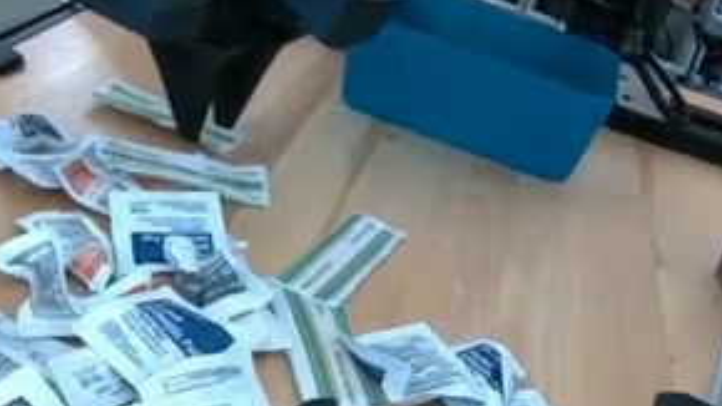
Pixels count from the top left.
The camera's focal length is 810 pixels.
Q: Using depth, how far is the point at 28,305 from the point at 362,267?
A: 6.2 in
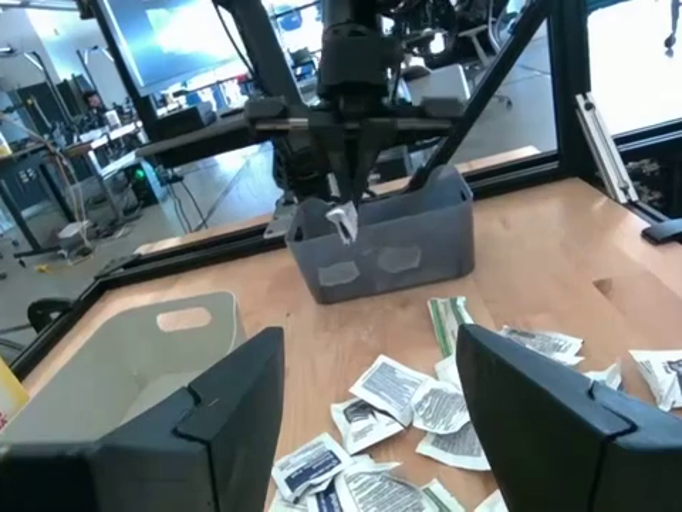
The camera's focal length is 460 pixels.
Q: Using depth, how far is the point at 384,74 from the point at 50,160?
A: 187.0 in
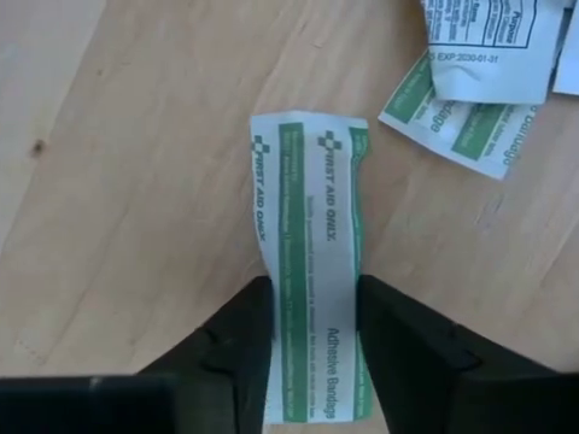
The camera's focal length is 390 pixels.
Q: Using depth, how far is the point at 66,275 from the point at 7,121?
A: 1.8 in
